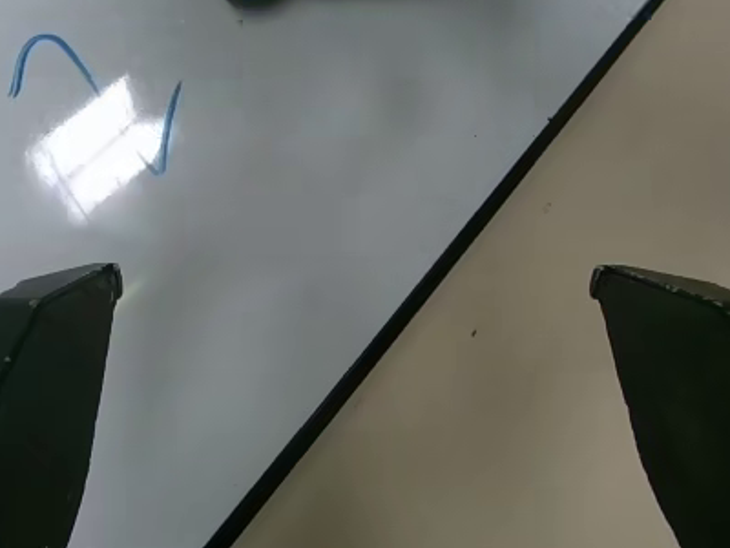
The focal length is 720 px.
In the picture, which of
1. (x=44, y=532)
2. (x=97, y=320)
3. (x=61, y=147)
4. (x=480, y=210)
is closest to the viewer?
(x=44, y=532)

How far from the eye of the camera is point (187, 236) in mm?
166

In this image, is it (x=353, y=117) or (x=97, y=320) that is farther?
(x=353, y=117)

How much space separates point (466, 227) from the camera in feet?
0.653

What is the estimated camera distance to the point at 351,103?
190 mm

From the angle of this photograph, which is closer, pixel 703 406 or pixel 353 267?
pixel 703 406

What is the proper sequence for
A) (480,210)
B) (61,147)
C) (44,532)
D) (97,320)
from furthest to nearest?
(480,210) → (61,147) → (97,320) → (44,532)

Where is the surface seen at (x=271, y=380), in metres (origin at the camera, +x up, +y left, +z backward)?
(-0.025, 0.022, -0.170)

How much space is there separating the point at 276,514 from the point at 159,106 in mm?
100

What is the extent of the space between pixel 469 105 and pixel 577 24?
0.051 metres

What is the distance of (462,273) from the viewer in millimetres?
200

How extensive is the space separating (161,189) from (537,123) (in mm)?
113

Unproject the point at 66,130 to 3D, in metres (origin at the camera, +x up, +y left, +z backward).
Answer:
(0.033, 0.068, -0.157)

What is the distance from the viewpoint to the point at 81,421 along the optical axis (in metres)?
0.085

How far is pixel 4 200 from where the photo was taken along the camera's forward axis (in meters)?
0.149

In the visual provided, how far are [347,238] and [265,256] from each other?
0.022 m

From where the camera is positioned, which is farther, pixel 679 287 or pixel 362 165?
pixel 362 165

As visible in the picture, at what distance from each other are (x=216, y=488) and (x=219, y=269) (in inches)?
1.94

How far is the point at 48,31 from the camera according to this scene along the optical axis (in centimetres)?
15.8

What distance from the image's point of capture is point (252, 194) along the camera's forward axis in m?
0.175

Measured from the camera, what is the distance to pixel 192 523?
15.7 cm

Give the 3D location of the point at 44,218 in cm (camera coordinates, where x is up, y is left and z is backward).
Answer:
(1.2, 7.0, -15.2)

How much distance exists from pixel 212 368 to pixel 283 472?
0.029m
